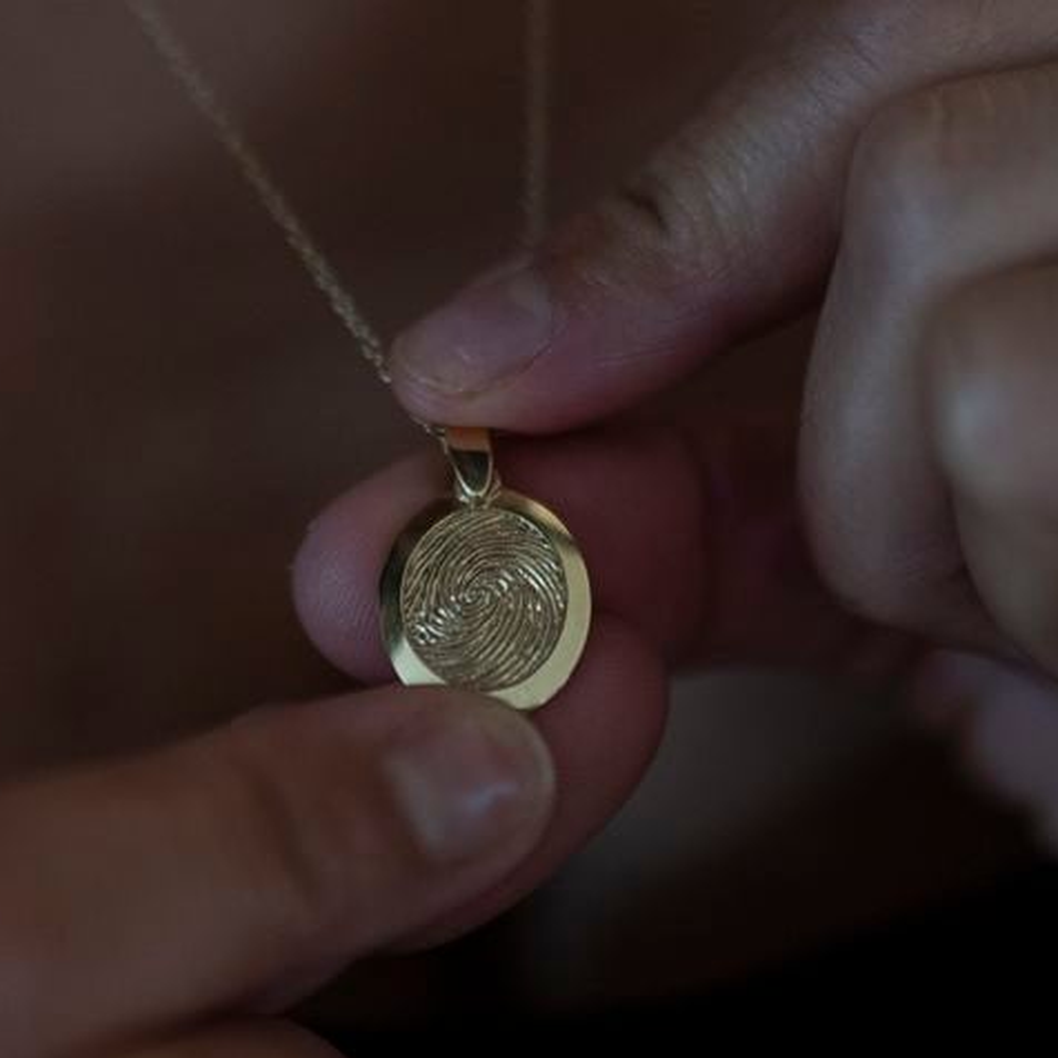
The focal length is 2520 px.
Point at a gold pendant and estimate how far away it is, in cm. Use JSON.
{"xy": [485, 590], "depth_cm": 18.1}
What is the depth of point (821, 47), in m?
0.174
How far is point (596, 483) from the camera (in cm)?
18.7
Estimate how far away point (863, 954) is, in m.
0.215
